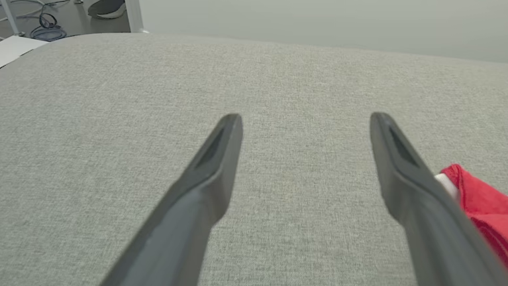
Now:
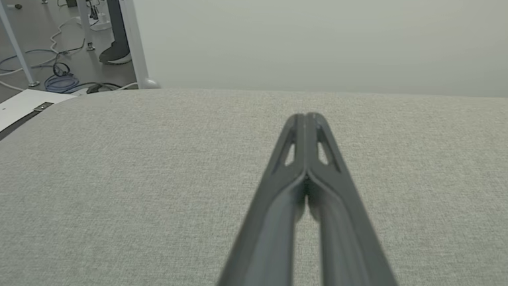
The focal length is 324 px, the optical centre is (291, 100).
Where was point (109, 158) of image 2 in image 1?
[109, 94]
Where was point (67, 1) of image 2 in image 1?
out of view
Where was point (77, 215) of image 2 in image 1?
[76, 147]
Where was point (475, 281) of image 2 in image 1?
hidden
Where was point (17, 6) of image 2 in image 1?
out of view
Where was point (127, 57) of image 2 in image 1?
[119, 10]
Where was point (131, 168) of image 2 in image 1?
[133, 104]
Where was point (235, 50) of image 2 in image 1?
[237, 2]
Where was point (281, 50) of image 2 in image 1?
[285, 5]
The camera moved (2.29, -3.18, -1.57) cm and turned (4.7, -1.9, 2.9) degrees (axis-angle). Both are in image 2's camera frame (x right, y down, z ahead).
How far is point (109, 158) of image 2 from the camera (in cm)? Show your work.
Same point in image 1: (109, 94)
Lens distortion: small
Without the rotation = (109, 94) rotated by (-4.7, 1.9, -2.9) degrees = (123, 129)
Shift in y = 129 − 158 = -29 px
Pixels from centre = 129 − 100 = 29 px
Depth = (focal length × move down − pixels from centre × move ahead) ÷ shift = (324 × (-3.18) − 29 × (-1.57)) ÷ (-29) = (-1030.32 − (-45.53)) ÷ (-29) = -984.79 ÷ (-29) = 34.0 cm
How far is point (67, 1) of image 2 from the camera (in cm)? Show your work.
Same point in image 1: out of view, so can't triangulate
Estimated depth ≈ 213.8 cm
